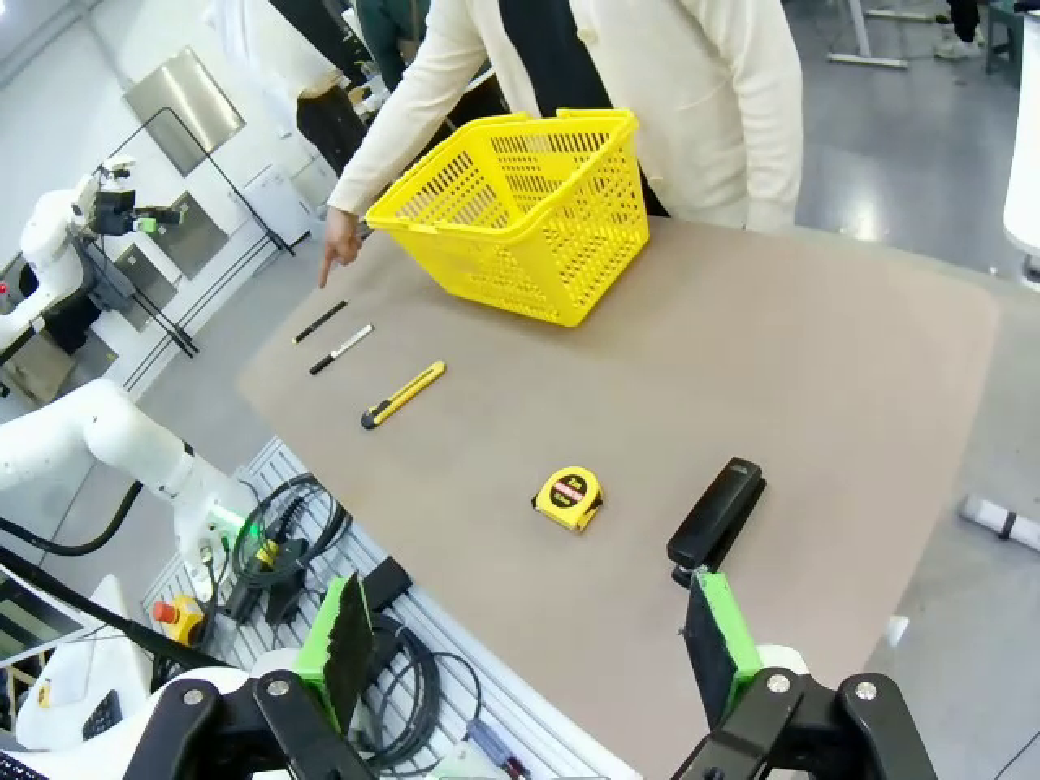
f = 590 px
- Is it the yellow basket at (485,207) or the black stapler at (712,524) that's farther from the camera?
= yellow basket
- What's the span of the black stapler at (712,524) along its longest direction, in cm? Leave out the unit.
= 12.2
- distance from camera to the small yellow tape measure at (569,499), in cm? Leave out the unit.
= 56.6
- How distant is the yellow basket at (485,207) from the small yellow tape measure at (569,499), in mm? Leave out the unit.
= 563
